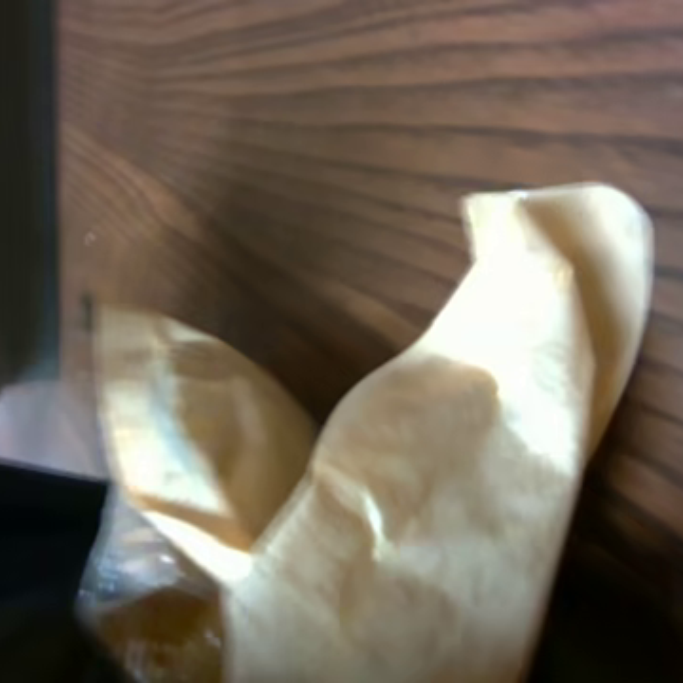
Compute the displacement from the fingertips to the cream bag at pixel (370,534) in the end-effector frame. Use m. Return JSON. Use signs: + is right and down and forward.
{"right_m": 0.005, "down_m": -0.018, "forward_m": -0.013}
